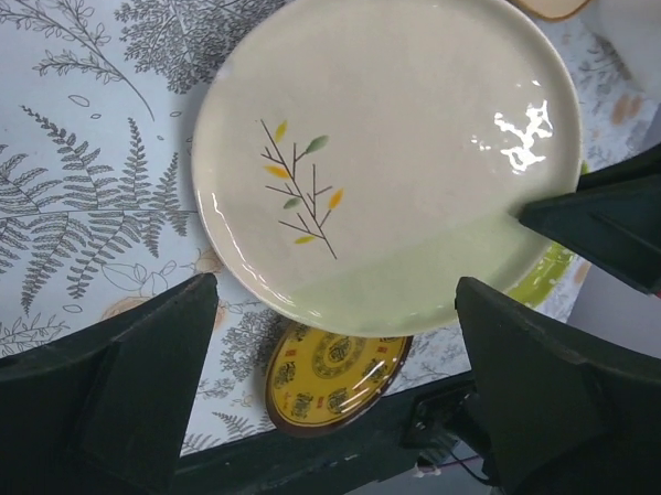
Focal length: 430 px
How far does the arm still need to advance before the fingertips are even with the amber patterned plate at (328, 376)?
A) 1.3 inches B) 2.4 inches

B

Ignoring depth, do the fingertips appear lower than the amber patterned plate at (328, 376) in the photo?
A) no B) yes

A

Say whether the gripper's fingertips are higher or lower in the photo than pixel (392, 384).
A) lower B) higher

B

